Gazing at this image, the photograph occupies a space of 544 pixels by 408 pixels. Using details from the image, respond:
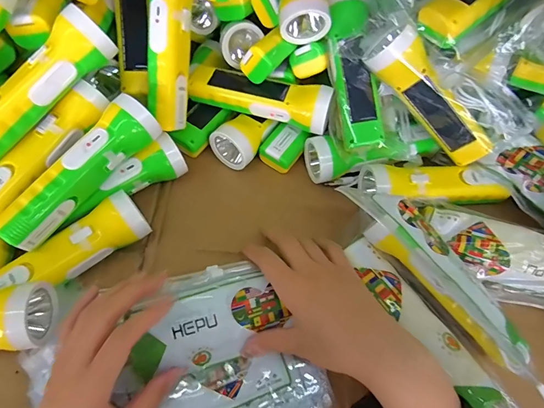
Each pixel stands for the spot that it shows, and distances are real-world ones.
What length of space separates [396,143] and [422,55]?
0.090m

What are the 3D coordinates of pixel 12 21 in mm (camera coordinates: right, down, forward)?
(-239, -168, 327)

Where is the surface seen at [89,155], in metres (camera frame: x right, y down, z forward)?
(-0.168, -0.044, 0.327)

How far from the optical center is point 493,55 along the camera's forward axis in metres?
0.345

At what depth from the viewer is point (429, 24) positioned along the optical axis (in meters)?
0.324

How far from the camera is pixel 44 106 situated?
12.89 inches

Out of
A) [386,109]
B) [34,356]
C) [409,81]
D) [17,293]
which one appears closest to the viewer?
[17,293]

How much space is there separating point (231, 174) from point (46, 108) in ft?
0.647

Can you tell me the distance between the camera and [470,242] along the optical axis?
355 millimetres

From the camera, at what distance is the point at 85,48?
0.321 metres

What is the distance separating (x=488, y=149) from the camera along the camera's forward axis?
0.382 meters

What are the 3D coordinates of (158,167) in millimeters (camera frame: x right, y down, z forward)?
(-123, -40, 385)

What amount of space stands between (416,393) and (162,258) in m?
0.262

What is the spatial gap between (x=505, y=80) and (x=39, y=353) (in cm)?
50.5

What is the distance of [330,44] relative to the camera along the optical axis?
0.387 meters

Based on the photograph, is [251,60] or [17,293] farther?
[251,60]

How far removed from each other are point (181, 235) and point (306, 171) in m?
0.165

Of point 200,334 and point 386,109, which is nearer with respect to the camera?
point 200,334

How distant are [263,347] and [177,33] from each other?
12.39 inches

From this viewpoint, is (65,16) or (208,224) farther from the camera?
(208,224)

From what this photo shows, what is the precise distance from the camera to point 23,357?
12.10 inches

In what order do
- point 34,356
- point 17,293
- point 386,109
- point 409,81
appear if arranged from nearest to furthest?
point 17,293 → point 34,356 → point 409,81 → point 386,109

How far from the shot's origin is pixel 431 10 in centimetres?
32.3
